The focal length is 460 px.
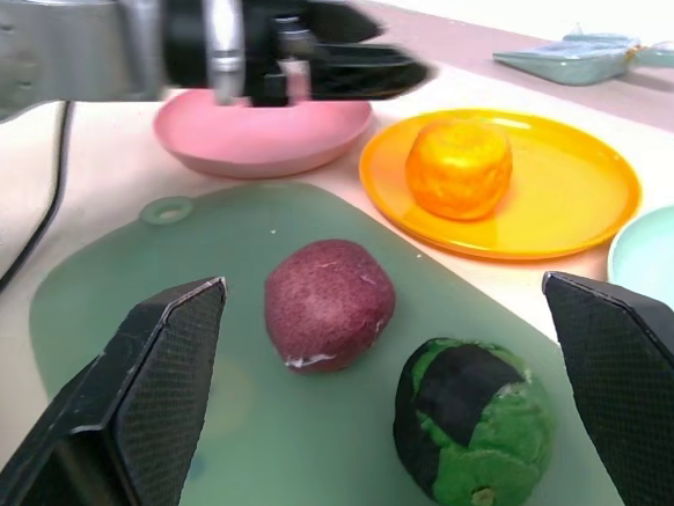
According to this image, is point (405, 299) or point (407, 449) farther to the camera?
point (405, 299)

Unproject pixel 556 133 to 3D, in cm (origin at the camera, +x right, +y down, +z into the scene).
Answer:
(17.9, -9.7, 37.4)

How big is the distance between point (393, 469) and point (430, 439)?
0.042 meters

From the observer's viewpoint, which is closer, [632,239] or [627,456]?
[627,456]

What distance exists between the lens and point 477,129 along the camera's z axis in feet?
0.987

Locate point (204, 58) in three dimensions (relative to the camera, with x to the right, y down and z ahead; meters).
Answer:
(-0.065, -0.096, 0.226)

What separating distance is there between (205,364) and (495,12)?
2.386 feet

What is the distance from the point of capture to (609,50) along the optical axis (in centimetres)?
51.8

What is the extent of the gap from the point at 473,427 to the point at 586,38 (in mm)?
570

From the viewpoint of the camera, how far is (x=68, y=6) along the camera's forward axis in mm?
192

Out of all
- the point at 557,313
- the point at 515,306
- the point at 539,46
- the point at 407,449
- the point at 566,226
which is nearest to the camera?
the point at 557,313

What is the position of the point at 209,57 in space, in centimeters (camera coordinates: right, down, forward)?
(-6.2, -9.6, 22.5)

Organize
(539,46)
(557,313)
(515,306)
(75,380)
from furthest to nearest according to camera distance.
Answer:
(539,46), (515,306), (557,313), (75,380)

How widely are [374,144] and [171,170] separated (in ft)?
0.554

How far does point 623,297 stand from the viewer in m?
0.076

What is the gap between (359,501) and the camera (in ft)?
0.577

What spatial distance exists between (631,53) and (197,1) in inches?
19.46

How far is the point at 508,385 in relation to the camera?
0.155 meters

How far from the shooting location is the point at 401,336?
238 mm

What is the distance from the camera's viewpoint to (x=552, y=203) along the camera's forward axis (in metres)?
0.318

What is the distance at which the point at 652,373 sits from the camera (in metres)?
0.065

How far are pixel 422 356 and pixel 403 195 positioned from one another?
0.569ft

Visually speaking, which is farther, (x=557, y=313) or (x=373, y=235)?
(x=373, y=235)
